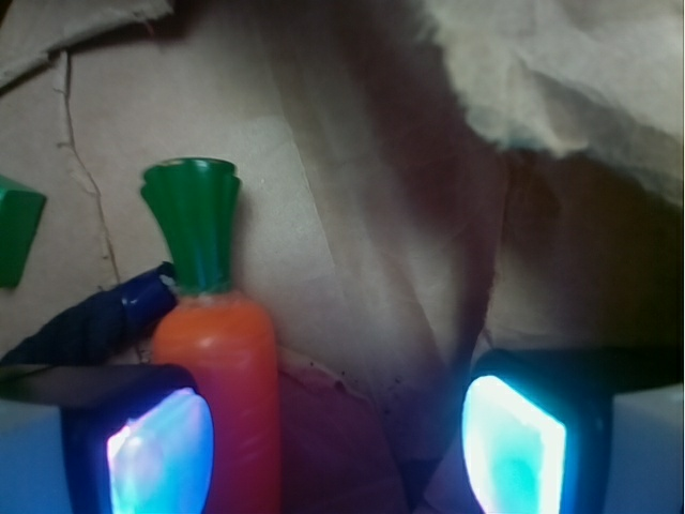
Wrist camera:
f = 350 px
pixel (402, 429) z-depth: 10.4 cm.
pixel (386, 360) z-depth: 10.6 cm.
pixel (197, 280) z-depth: 8.6 cm.
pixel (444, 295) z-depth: 10.4 cm.
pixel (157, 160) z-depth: 10.4 cm.
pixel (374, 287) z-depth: 10.7 cm.
